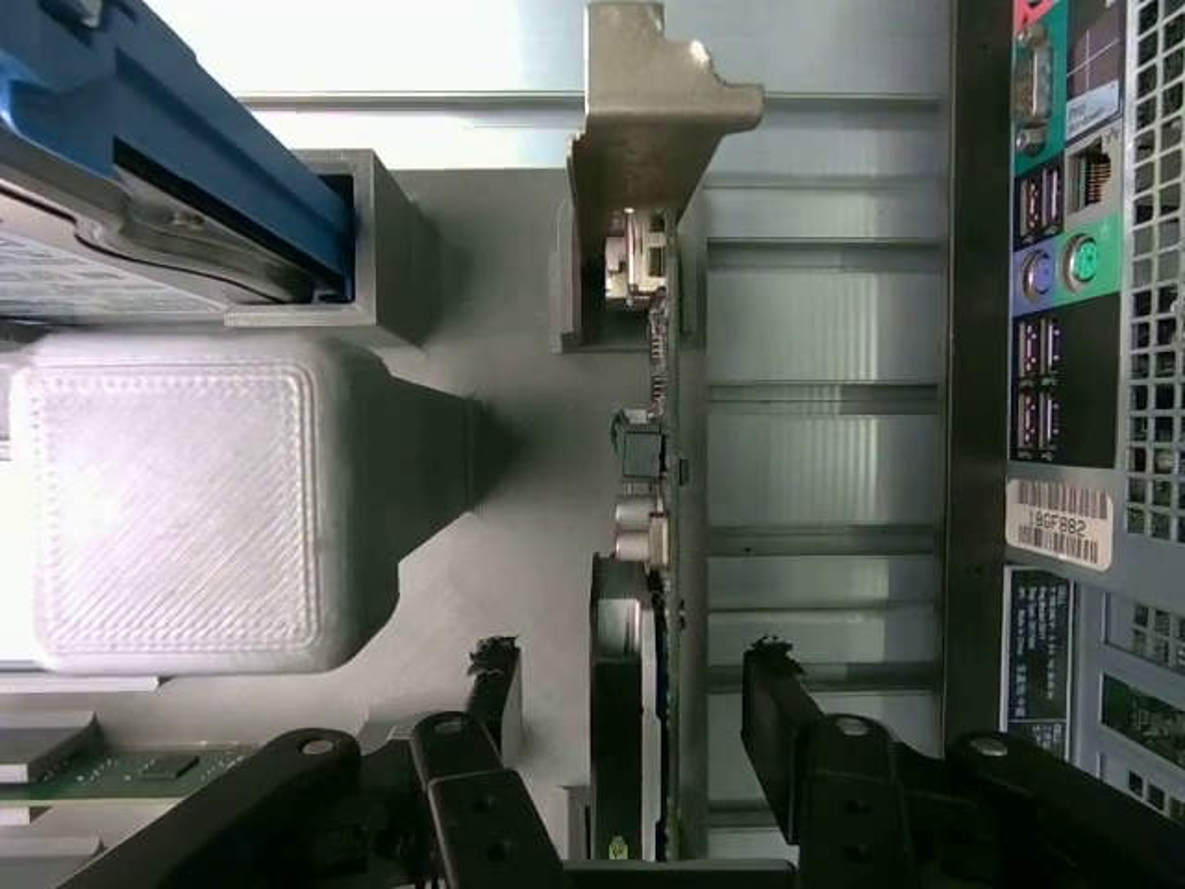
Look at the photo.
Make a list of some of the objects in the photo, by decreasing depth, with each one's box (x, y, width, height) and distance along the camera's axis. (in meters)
1. green circuit board: [0, 746, 254, 60], 0.183 m
2. blue plastic device: [0, 0, 354, 287], 0.074 m

